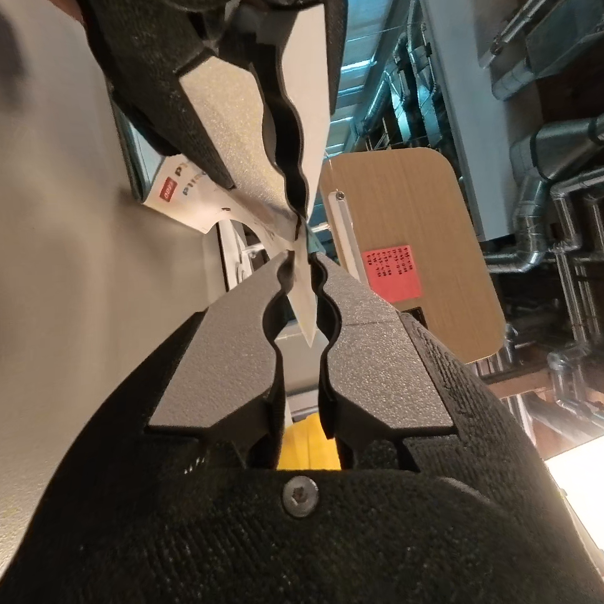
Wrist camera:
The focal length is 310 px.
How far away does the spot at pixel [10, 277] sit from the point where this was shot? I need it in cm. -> 10.0 cm.
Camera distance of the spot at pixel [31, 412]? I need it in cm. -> 9.9 cm.
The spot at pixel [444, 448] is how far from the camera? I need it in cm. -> 6.3 cm.
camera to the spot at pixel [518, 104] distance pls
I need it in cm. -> 259.1 cm.
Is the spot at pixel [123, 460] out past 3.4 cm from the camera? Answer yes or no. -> Yes.
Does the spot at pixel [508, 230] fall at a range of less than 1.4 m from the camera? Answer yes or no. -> No.
